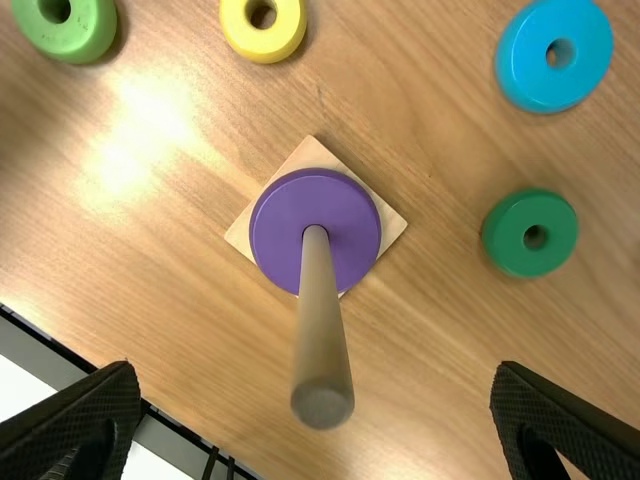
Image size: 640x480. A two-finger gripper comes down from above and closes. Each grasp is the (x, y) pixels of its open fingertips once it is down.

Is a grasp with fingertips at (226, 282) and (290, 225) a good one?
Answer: No

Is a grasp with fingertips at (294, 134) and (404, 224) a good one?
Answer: No

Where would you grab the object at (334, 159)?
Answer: [[247, 411], [422, 214]]

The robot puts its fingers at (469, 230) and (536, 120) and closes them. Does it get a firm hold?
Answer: No

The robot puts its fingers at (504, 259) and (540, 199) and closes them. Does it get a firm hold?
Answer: No

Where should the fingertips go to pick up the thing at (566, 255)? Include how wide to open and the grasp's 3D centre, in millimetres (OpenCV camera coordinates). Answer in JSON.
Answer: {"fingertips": [[492, 281], [553, 175]], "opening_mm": 79, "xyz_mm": [139, -8, 258]}

